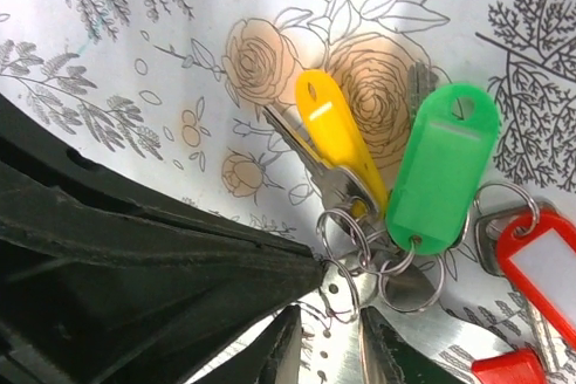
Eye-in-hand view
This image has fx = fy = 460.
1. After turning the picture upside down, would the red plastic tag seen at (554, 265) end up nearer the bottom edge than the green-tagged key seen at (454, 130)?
No.
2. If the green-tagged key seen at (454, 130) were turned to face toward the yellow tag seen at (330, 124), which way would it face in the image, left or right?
Left.
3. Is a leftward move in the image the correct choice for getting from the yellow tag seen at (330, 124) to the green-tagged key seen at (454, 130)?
No.
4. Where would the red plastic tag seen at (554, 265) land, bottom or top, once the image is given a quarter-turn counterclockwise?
Top.
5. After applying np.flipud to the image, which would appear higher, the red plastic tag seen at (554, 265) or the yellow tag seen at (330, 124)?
The red plastic tag.
